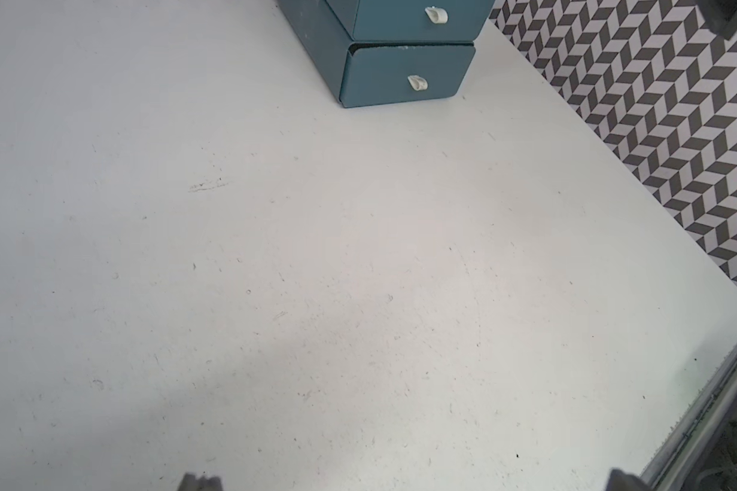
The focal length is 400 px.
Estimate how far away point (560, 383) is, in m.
0.395
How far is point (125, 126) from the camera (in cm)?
39.0
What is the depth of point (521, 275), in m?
0.456
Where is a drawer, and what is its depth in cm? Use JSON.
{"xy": [369, 73], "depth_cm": 48.2}
